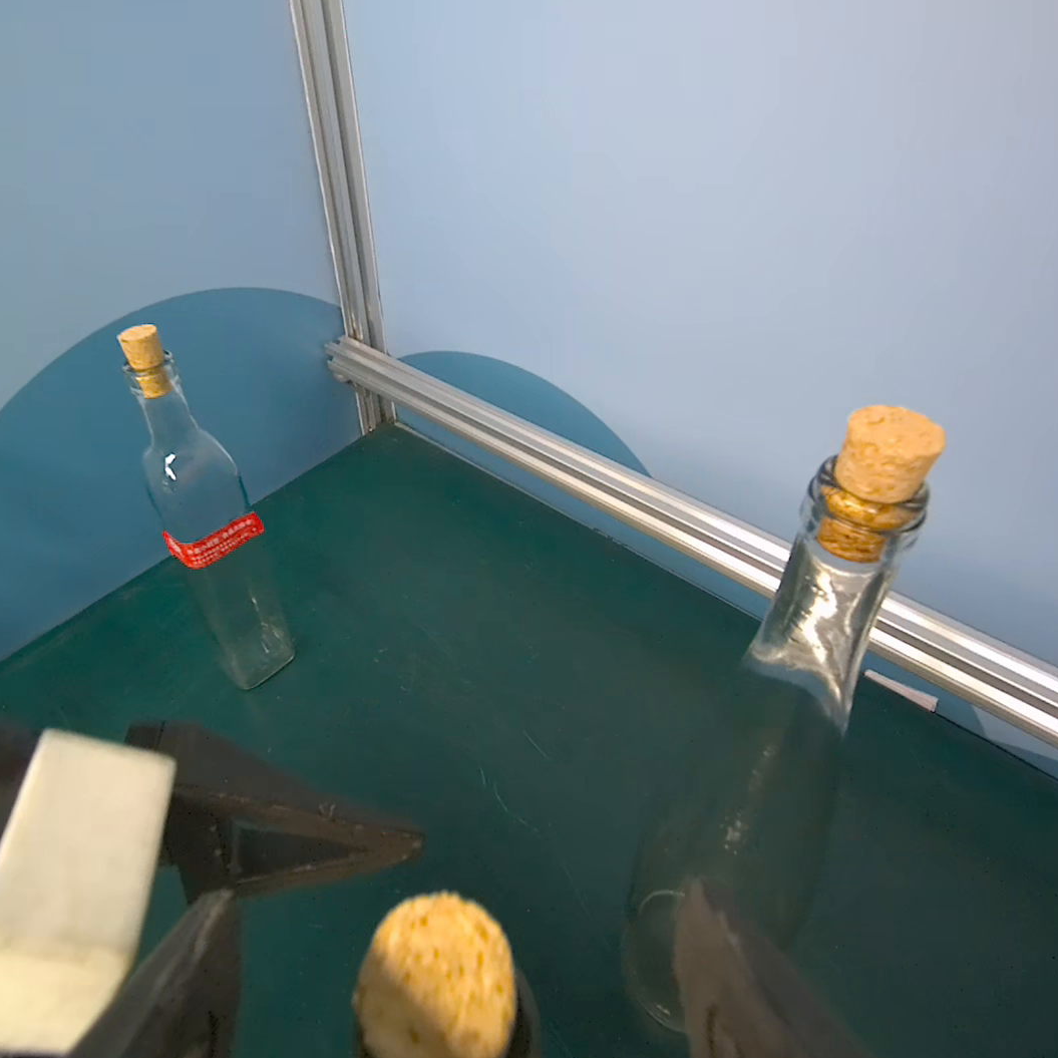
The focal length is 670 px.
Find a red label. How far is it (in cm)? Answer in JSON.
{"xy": [247, 526], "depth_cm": 48.6}
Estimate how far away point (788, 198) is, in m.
0.44
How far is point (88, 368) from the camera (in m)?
0.58
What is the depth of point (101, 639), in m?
0.61
